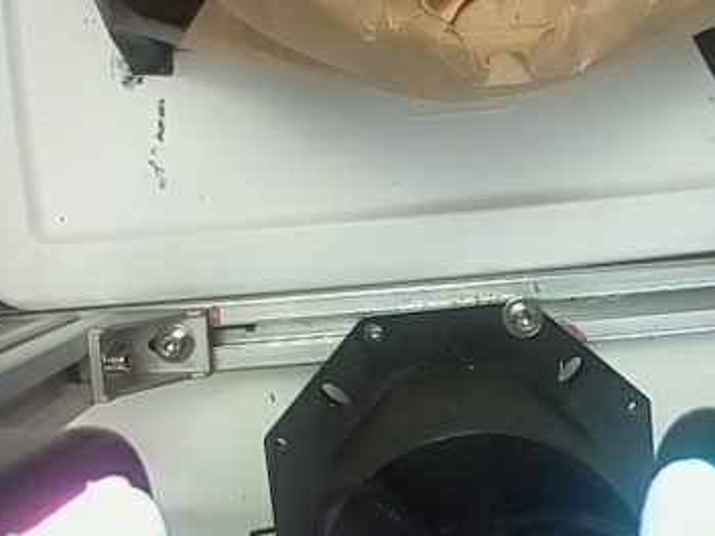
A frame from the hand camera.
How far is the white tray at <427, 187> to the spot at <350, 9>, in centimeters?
14.5 centimeters

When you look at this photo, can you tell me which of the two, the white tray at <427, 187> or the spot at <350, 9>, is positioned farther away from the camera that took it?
The white tray at <427, 187>

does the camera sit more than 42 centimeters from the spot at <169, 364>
No

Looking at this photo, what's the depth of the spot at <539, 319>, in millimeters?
276 millimeters

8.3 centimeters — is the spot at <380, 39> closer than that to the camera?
No

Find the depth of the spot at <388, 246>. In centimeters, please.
28.5 centimeters

